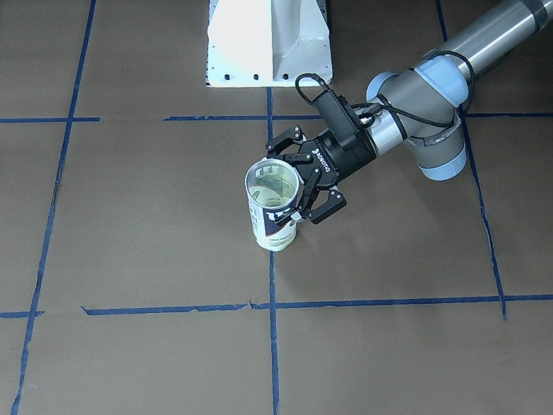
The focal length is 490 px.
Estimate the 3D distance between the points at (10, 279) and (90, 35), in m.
0.566
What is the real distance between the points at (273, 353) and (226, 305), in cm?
11.5
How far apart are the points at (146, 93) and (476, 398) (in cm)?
85.4
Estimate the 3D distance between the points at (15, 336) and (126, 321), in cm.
17.4
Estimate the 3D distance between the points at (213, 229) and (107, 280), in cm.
20.0
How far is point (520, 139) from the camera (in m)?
1.004
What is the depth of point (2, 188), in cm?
90.4
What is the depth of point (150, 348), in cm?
79.7
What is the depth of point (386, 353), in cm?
81.0
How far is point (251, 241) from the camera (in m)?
0.878
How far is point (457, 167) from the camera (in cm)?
77.8
